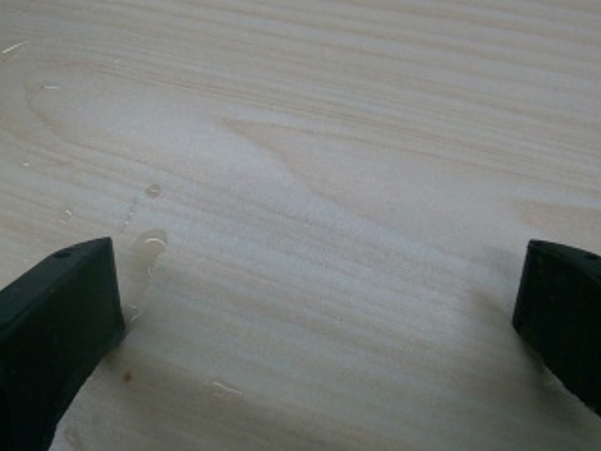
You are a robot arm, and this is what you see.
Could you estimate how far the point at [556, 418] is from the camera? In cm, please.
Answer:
8.9
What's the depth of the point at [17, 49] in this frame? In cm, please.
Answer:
13.5
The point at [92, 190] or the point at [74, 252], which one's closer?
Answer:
point at [74, 252]
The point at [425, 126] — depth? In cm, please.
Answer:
12.5
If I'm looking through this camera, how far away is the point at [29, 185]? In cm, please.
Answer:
11.0
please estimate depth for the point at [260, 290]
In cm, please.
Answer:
9.9
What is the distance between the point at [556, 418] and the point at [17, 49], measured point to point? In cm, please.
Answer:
18.8
